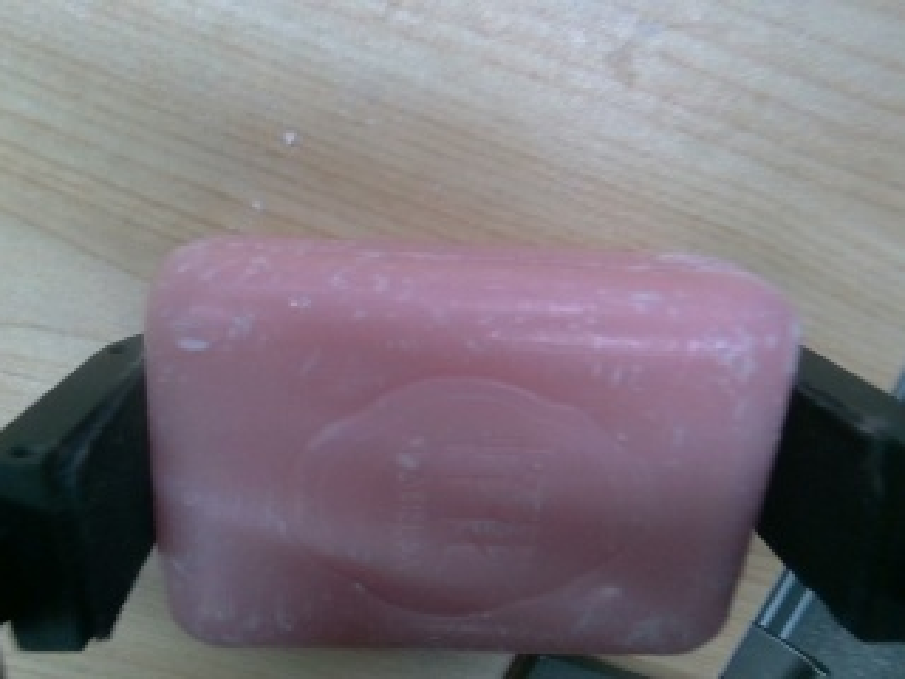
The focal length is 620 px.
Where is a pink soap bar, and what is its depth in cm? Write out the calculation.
Location: (465, 425)
Opposite edges: (154, 439), (770, 454)
Size in the image = √((770 - 154)² + (454 - 439)²) = 616 px
Physical size ≈ 7.2 cm
Distance = focal length · physical size / size in the image = 620 · 7.2 / 616 = 7.2 cm
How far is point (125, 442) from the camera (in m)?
0.070
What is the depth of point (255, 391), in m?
0.067
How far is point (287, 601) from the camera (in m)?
0.075
